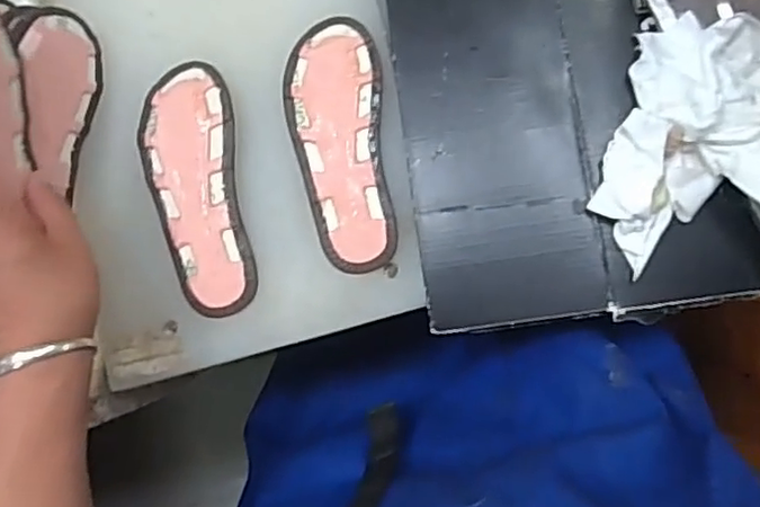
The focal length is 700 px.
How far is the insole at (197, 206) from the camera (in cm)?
48.5
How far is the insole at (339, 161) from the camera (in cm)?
48.4
